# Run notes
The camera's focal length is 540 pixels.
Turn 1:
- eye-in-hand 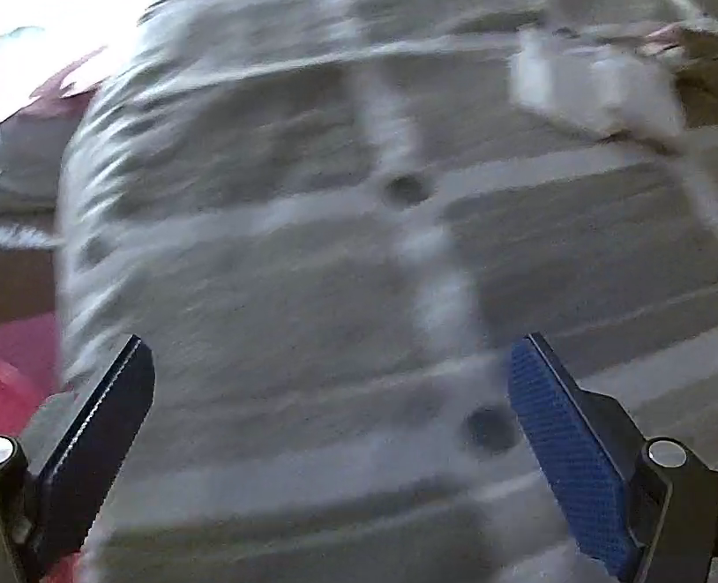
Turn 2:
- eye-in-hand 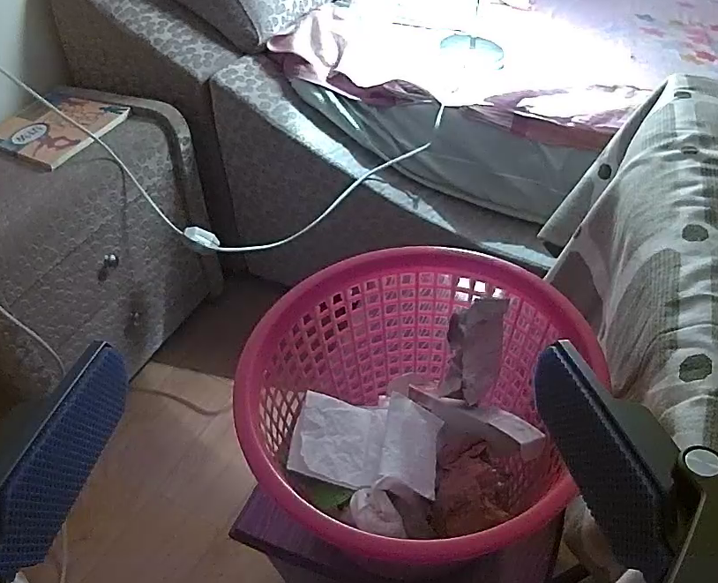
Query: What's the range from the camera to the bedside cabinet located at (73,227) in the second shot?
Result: 71.0 cm.
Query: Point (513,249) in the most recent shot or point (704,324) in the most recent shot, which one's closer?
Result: Point (704,324) in the most recent shot.
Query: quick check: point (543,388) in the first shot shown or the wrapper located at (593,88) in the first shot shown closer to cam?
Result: Point (543,388) in the first shot shown.
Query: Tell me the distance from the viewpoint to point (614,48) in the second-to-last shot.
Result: 25.4 cm.
